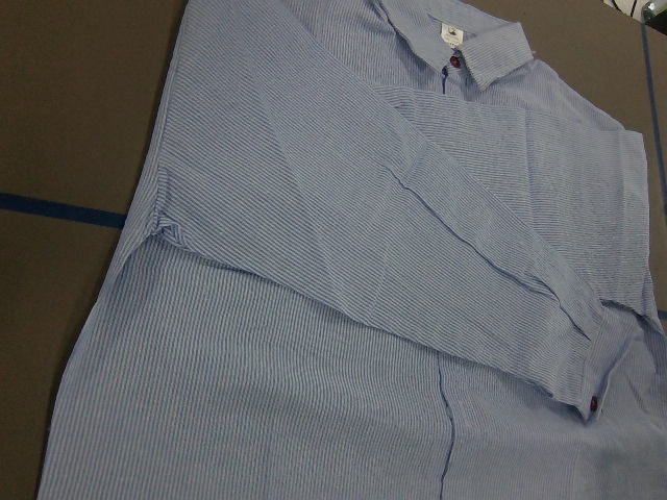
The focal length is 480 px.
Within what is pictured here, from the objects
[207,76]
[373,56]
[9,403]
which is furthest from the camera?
[373,56]

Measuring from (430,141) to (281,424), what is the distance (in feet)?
0.887

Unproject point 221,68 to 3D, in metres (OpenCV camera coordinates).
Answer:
(-0.085, -0.139, 0.364)

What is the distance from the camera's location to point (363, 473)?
1.092 feet

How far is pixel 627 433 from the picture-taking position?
45.0 cm

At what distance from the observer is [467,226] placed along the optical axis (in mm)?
426

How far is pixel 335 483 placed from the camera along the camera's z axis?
323 mm

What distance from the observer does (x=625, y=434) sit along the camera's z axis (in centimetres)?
44.9

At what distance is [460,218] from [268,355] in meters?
0.208

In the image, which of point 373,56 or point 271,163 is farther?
point 373,56

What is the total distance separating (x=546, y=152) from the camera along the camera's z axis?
0.497 m

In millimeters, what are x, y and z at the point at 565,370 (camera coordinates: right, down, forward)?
(206, 105, 432)

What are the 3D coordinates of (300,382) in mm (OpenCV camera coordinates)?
(-23, 88, 330)

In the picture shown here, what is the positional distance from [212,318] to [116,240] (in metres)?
0.078

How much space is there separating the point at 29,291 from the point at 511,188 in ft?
1.312

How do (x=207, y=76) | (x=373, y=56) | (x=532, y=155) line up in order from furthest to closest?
(x=532, y=155)
(x=373, y=56)
(x=207, y=76)

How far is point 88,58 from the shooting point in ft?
1.066

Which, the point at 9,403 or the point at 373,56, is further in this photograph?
the point at 373,56

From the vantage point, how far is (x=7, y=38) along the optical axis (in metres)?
0.306

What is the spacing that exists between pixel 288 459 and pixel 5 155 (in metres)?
0.257

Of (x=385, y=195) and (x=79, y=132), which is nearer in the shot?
(x=79, y=132)

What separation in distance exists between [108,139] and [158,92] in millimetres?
51

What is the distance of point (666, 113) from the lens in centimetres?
62.2
